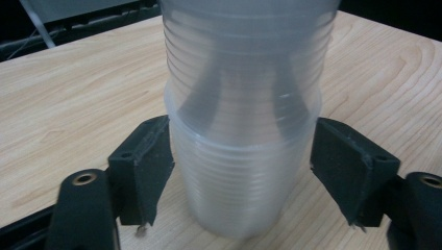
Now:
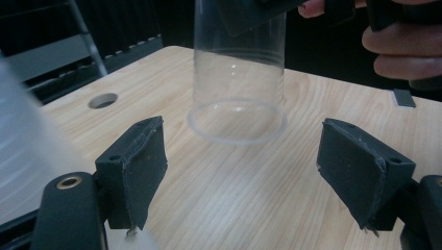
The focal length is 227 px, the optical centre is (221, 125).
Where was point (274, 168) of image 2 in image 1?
[398, 127]
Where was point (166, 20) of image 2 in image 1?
out of view
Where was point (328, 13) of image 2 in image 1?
out of view
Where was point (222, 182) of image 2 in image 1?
hidden
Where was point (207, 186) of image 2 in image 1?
hidden
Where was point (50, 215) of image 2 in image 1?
on the gripper
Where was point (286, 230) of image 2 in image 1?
hidden
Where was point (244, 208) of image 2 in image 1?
hidden
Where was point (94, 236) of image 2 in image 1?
on the gripper
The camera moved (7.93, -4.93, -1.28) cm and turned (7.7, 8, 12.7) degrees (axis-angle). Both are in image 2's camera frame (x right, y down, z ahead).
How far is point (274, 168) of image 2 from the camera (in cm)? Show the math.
Same point in image 1: (398, 127)
Lens distortion: small
Without the rotation = (398, 127) rotated by (-7.7, -8, -12.7) degrees = (352, 124)
Shift in x = 352 − 274 = 78 px
Pixels from centre = 352 − 221 = 131 px
Depth = (focal length × move right − pixels from centre × move ahead) ÷ shift = (227 × 7.93 − 131 × (-1.28)) ÷ 78 = (1800.11 − (-167.68)) ÷ 78 = 1967.79 ÷ 78 = 25.2 cm
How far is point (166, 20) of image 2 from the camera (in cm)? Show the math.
Same point in image 1: out of view, so can't triangulate
Depth ≈ 145.8 cm
